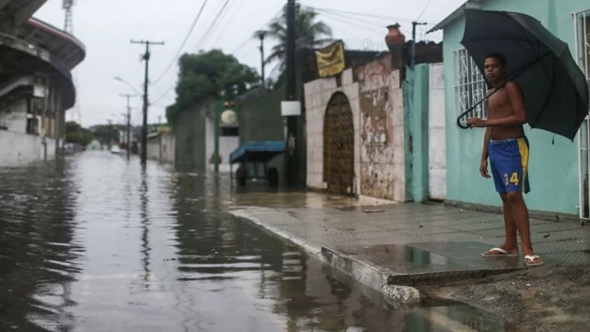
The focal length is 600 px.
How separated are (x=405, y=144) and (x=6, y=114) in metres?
65.0

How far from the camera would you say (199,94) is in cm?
5388

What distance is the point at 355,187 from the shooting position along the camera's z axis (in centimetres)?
1482

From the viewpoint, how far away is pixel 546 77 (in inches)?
235

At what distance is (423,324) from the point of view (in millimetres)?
4305

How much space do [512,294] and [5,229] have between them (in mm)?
7796

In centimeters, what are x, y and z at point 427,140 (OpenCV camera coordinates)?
(262, -50, 1196)

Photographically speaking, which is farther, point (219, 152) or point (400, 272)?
point (219, 152)

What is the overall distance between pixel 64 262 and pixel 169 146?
5805 cm

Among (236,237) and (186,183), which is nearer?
(236,237)

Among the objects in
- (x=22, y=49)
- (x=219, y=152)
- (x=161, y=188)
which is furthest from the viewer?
(x=22, y=49)

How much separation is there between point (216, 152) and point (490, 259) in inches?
1159

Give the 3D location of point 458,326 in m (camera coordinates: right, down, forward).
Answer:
(1.14, 1.12, 4.22)

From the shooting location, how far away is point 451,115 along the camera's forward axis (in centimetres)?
1109

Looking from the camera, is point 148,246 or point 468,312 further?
point 148,246

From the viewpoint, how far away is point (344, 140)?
15.7 meters

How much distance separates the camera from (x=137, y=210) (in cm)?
1248

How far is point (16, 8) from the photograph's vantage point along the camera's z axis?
19844 millimetres

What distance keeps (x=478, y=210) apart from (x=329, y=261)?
4476mm

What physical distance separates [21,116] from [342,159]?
6167 centimetres

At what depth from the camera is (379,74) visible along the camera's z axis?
44.0 ft

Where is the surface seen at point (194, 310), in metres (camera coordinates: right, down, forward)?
(-0.79, 1.14, 4.74)

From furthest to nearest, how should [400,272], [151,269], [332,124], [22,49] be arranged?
1. [22,49]
2. [332,124]
3. [151,269]
4. [400,272]
